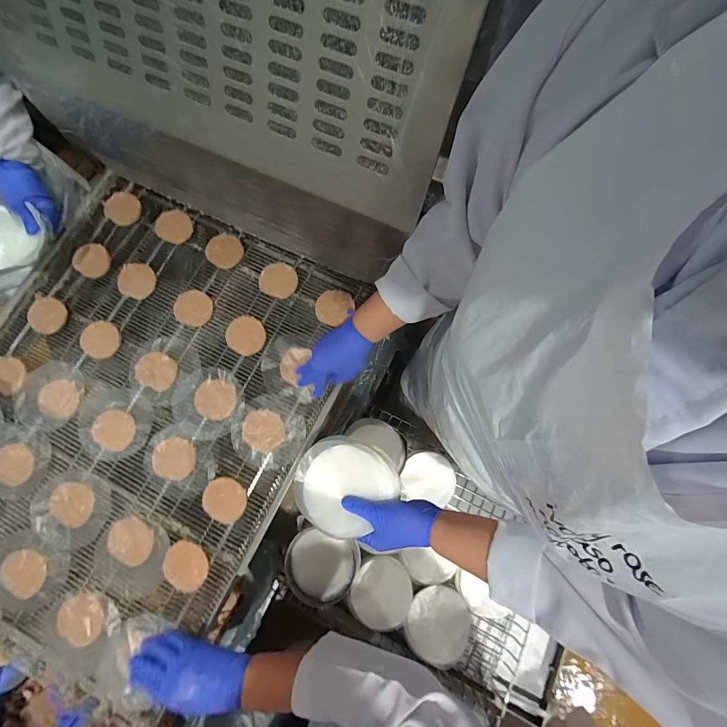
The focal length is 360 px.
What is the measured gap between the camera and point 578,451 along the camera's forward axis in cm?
16.5

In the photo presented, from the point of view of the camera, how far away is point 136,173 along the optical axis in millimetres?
640

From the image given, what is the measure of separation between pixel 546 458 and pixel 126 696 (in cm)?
71.0

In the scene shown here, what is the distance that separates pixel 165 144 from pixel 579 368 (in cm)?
60.3

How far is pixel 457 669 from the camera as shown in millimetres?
748

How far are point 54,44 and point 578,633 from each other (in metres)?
0.909

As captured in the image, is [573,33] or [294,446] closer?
[573,33]

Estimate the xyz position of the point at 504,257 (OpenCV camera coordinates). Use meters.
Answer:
(0.090, -0.068, 0.230)

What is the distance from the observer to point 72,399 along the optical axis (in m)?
0.623

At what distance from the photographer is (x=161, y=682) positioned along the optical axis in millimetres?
497

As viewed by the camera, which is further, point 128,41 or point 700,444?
point 128,41

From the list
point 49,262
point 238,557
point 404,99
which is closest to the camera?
point 404,99

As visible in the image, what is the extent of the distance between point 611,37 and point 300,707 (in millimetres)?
702

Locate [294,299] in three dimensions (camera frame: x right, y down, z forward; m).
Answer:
(-0.127, -0.117, 0.653)

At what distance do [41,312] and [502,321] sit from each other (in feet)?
2.646

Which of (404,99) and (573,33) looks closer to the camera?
(573,33)

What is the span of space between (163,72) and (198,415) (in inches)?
18.85

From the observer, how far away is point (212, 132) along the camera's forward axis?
0.460 m

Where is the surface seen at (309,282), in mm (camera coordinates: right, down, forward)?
(-100, -151, 663)

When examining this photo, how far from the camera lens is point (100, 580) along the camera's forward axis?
56.2cm

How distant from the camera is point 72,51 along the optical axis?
0.465 metres

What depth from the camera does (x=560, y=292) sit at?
190 mm

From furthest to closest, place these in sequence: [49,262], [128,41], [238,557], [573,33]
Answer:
[49,262] → [238,557] → [128,41] → [573,33]
